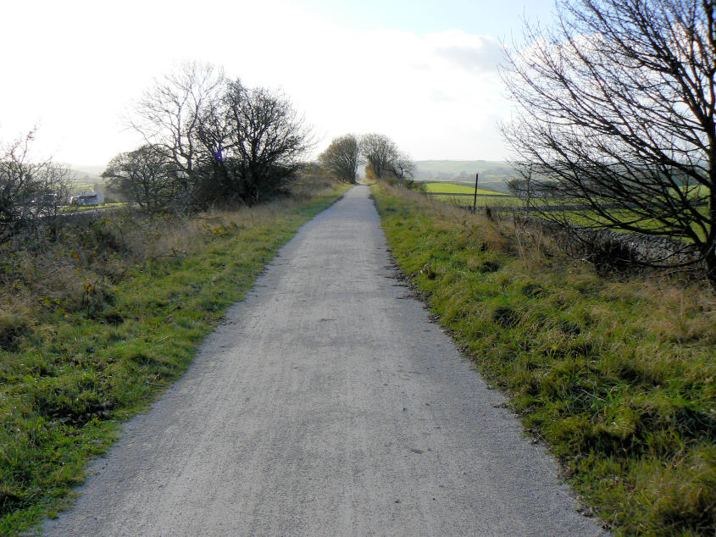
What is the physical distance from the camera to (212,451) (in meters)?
3.58

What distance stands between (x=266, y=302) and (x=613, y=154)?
5.99m

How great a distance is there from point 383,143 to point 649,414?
234ft

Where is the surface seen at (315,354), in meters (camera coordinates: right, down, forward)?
(-0.53, 1.07, 5.56)

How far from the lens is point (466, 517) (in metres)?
2.88

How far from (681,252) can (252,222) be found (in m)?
13.6

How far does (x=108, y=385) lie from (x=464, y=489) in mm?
3626

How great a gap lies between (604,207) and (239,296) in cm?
639

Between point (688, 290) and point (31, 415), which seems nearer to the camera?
point (31, 415)

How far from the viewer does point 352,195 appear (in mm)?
40656

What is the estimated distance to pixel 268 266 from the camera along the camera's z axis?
35.9ft

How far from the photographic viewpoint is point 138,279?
8.74m

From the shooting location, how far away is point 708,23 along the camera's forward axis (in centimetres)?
588

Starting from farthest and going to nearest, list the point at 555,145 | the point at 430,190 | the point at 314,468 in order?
1. the point at 430,190
2. the point at 555,145
3. the point at 314,468

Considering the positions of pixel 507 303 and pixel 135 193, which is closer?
pixel 507 303

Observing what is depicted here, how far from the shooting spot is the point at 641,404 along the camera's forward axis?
11.9 ft

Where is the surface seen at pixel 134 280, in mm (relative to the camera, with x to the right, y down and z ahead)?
(-4283, 235, 8578)

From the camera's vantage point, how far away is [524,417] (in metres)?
4.10

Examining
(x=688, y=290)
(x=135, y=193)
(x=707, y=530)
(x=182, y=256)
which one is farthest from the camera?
(x=135, y=193)

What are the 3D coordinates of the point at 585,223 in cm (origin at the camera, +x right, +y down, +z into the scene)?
(397, -79, 784)

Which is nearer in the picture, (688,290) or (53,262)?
(688,290)

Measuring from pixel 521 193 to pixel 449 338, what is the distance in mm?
4037

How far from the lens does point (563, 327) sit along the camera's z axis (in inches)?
211
